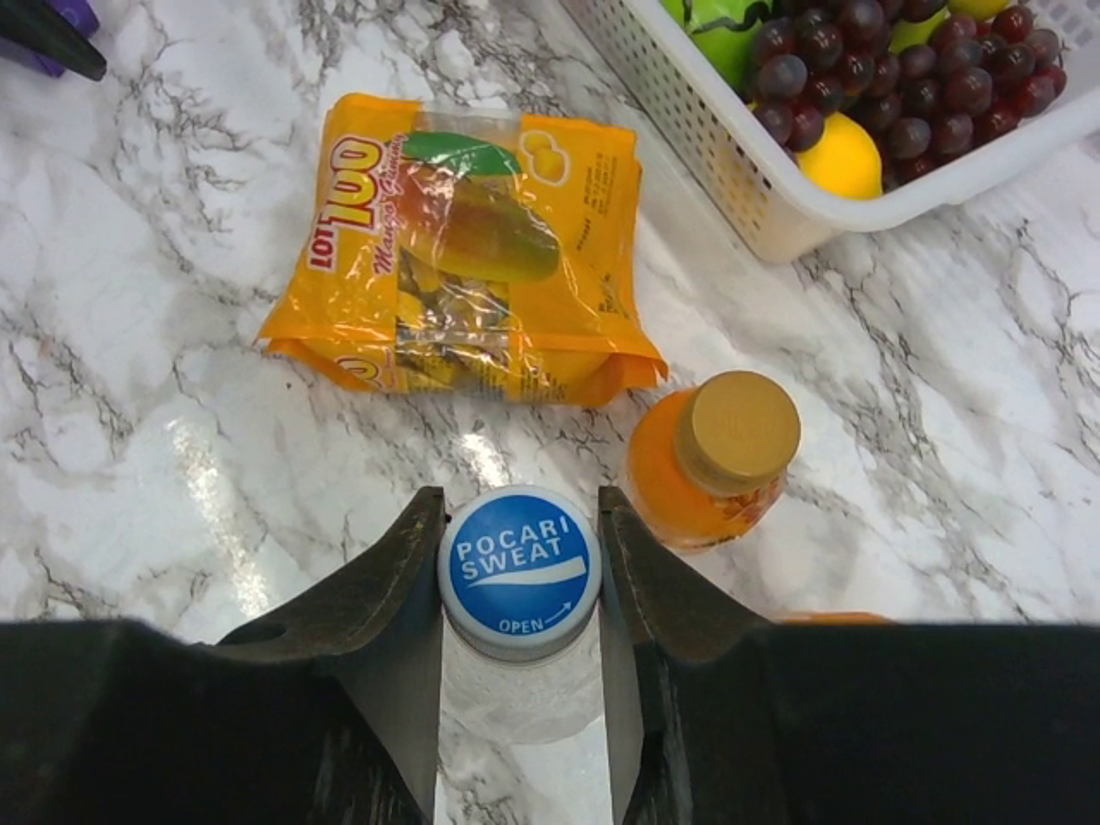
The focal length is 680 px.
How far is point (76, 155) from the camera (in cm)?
38.6
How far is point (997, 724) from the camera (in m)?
0.03
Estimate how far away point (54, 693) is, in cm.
3.6
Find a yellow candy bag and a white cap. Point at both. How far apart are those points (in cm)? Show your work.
Yellow candy bag: at (468, 265), depth ≈ 30.4 cm
White cap: at (521, 549), depth ≈ 11.9 cm
Offset in the image plane ≈ 9.7 cm
Depth offset = 30.4 - 11.9 = 18.5 cm
Total distance = √(offset in the image plane² + depth offset²) = √(9.7² + 18.5²) = 20.9 cm
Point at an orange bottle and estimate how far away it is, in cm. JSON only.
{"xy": [715, 446], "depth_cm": 22.4}
